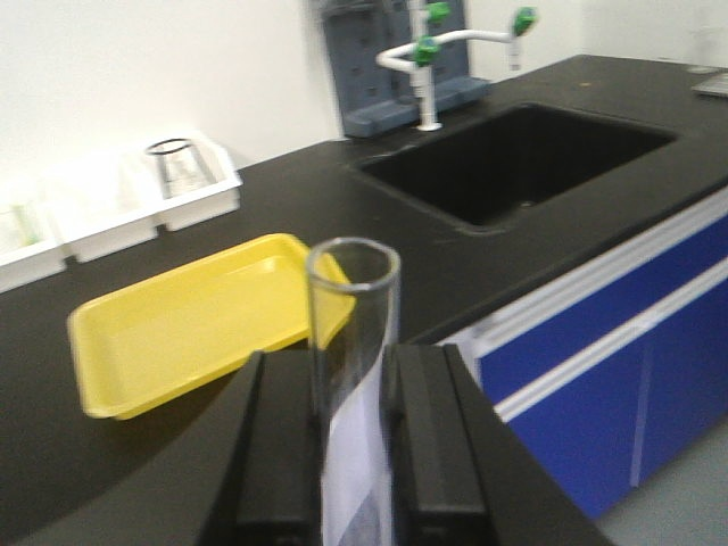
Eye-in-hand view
[request] Would point (69, 337) be more than 200 centimeters from the camera in this shot? Write 1 for yes and 0 for no.
[reply] 0
[request] How much distance lies between point (69, 337) and point (479, 314), point to point in centimeters? A rough figure will do.
[reply] 56
[request] Does point (479, 314) or point (373, 316) sit farther from the camera?
[reply] point (479, 314)
[request] Of the two, point (230, 476) and point (547, 60), which one is farther back?
[reply] point (547, 60)
[request] I'd like the distance from the camera to point (493, 115). I need it in centimeters. A rough figure will do.
[reply] 133
